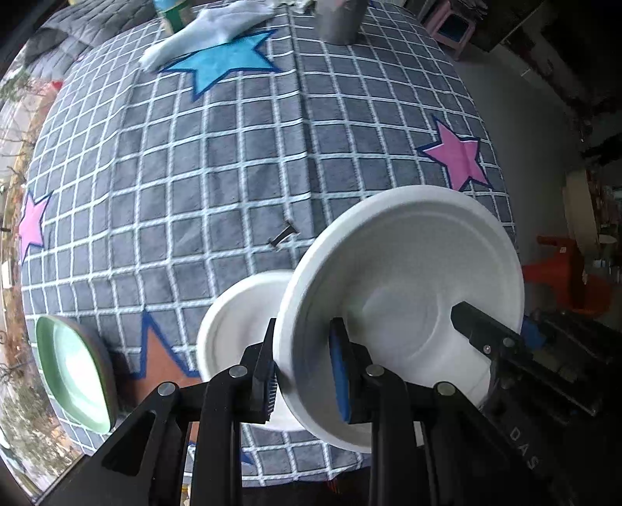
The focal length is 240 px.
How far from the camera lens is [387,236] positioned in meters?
0.100

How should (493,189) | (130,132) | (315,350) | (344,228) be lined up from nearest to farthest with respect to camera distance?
(344,228) → (315,350) → (130,132) → (493,189)

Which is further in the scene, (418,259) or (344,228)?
(418,259)

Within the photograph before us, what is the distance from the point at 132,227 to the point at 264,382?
0.197 m

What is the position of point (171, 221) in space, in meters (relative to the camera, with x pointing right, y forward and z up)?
(-0.117, 0.185, 0.039)

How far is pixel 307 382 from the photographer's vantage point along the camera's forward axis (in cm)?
9.1

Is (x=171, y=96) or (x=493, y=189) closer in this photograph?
(x=171, y=96)

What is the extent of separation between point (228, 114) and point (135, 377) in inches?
10.85

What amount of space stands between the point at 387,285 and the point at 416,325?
0.030m

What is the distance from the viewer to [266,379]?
7.2 centimetres

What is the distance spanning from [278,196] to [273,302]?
8.8 centimetres

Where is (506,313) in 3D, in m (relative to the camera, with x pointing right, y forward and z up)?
(0.101, 0.086, -0.024)

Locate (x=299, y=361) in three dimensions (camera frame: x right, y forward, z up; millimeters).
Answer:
(-2, 86, -36)

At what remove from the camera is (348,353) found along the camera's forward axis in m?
0.086

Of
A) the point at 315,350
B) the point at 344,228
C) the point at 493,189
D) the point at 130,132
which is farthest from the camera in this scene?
the point at 493,189

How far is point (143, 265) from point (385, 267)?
0.195m

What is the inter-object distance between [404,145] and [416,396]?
23.4 cm

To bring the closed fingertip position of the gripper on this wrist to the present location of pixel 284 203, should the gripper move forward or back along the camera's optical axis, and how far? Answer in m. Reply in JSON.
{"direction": "forward", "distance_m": 0.065}

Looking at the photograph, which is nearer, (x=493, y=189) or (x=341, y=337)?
(x=341, y=337)

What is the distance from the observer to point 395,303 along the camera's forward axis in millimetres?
118

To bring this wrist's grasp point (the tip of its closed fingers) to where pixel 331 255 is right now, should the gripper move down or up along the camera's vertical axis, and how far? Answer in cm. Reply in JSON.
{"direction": "up", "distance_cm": 3.8}

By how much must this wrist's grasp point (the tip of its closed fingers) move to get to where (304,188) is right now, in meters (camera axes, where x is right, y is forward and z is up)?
(-0.001, 0.065, 0.100)

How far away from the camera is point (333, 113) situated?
20.3 centimetres

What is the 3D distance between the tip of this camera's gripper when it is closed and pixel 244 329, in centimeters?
6.7

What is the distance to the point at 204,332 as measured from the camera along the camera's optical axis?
5.62 inches

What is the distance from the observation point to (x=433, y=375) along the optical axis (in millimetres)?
110

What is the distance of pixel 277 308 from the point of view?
0.579 feet
